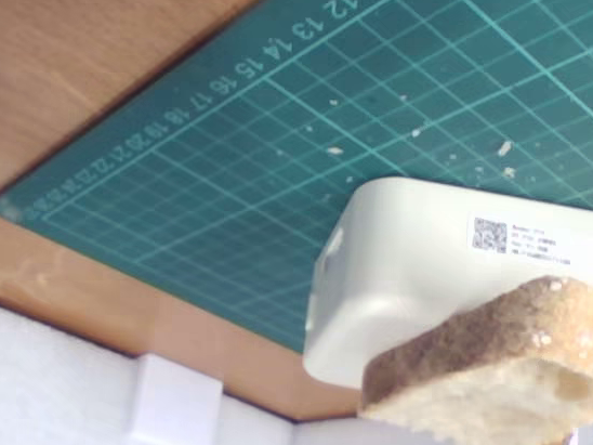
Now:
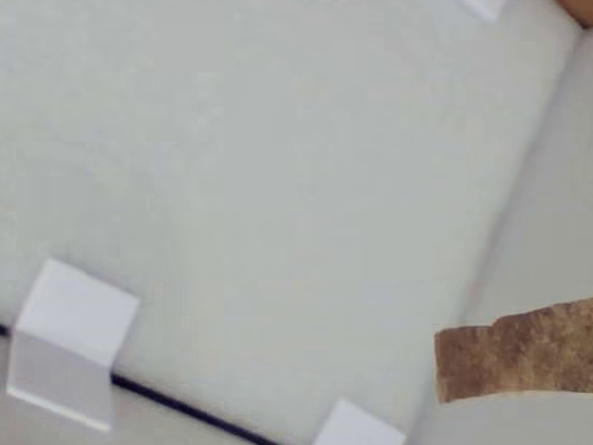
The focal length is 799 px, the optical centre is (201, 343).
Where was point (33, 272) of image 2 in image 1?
out of view
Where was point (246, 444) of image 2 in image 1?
out of view
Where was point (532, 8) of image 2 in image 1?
[232, 427]
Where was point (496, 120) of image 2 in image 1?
out of view
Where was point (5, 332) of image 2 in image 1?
out of view
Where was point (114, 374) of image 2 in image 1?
out of view
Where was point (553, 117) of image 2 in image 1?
out of view
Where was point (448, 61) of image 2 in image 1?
out of view
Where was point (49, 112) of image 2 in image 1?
out of view
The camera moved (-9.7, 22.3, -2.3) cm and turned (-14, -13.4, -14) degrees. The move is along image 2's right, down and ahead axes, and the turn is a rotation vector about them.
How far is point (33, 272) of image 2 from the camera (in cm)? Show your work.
Match in image 1: out of view, so can't triangulate
Depth by eye ≈ 56.2 cm
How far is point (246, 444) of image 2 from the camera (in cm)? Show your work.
Match in image 1: out of view, so can't triangulate
Depth by eye ≈ 63.7 cm
